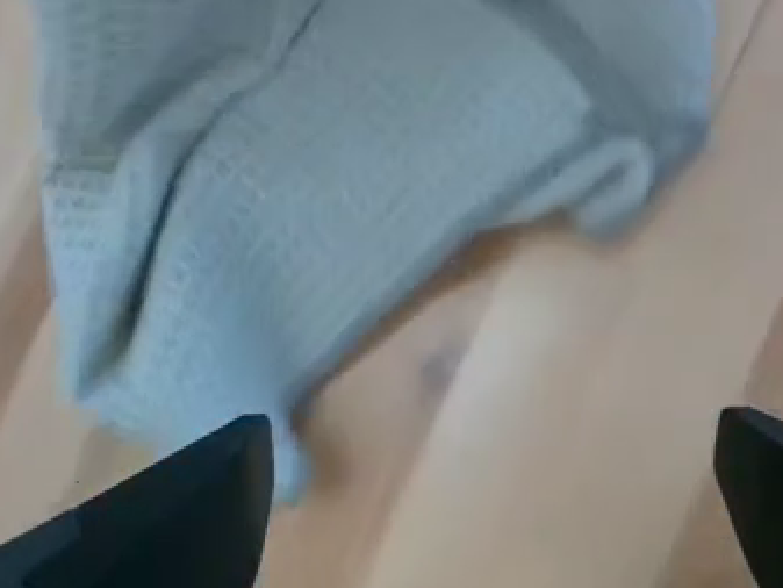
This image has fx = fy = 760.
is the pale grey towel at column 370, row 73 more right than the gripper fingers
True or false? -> false
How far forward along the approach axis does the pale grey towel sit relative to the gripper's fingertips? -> About 18.6 cm along the axis.
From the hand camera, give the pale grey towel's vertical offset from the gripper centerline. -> Go 4.5 cm up.
